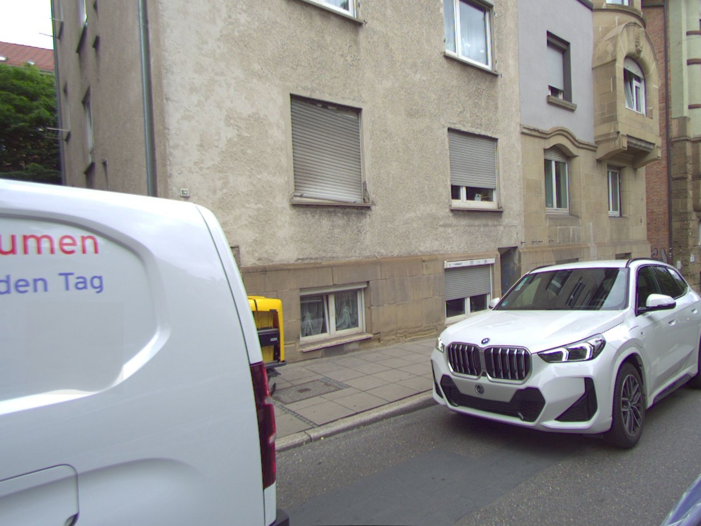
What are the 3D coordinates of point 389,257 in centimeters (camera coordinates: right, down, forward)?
(74, -10, 809)

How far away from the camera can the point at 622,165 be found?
50.2 ft

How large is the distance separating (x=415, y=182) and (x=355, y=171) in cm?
144

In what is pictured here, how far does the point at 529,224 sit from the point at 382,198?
504cm

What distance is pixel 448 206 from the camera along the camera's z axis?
921 centimetres

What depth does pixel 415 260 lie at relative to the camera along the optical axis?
846 cm

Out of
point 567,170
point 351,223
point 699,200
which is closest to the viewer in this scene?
point 351,223

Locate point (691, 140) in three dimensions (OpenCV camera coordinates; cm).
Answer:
(1554, -537, 1916)

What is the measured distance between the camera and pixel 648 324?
4.01 metres

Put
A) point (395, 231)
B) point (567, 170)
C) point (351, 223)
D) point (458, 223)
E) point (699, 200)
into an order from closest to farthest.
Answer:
point (351, 223) → point (395, 231) → point (458, 223) → point (567, 170) → point (699, 200)

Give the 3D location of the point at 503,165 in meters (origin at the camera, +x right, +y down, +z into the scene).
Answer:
(3.75, -2.27, 10.43)

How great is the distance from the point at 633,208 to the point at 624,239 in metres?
1.41

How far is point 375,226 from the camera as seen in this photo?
7.95 metres

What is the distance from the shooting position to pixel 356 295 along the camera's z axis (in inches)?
315

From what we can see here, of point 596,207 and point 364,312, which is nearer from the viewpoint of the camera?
point 364,312

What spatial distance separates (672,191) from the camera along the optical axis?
779 inches

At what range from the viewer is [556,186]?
12453mm

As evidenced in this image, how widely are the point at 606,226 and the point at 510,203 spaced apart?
553 cm

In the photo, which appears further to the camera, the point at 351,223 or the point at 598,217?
the point at 598,217

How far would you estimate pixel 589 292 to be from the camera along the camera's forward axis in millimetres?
6203

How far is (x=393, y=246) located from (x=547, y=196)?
237 inches

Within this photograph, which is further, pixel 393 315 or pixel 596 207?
pixel 596 207

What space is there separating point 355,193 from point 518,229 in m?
5.13
